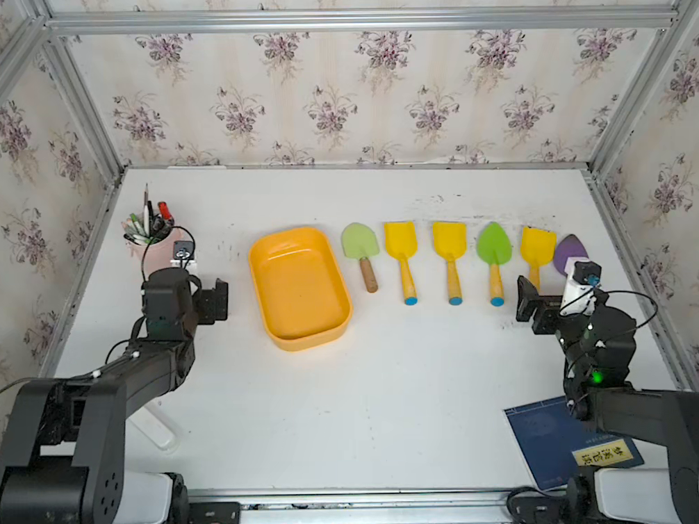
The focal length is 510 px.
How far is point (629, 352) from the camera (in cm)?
66.8
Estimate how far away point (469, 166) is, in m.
1.274
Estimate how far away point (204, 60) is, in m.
1.061
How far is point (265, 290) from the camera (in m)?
1.017
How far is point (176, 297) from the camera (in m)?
0.724
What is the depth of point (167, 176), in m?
1.241
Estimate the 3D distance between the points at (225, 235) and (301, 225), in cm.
16.6
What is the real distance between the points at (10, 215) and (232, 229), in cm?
41.1
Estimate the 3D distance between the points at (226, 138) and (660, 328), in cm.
101.0
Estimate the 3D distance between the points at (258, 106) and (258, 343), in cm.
52.3
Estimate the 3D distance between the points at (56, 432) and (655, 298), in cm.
109.9
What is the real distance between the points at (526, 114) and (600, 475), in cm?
78.0
